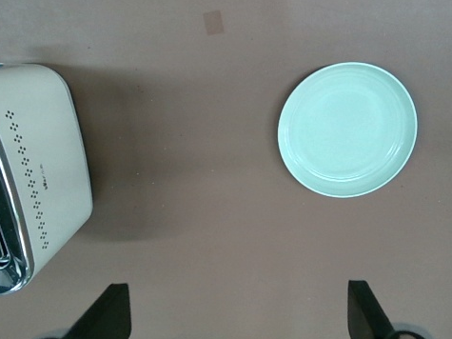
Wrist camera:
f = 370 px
If the gripper has to get closer to the plate at (347, 122), which way should it move vertically in the image, down or up? Answer: up
Getting the toaster to the plate at (347, 122) means moving it which way on screen, right or left? Answer: right
Moving the gripper 6.3 inches ahead, are its fingertips left short of the toaster? Answer yes or no. Answer: yes
Relative to the photo, should the toaster be pushed down or up so it arrives at the plate at (347, 122)? Answer: up
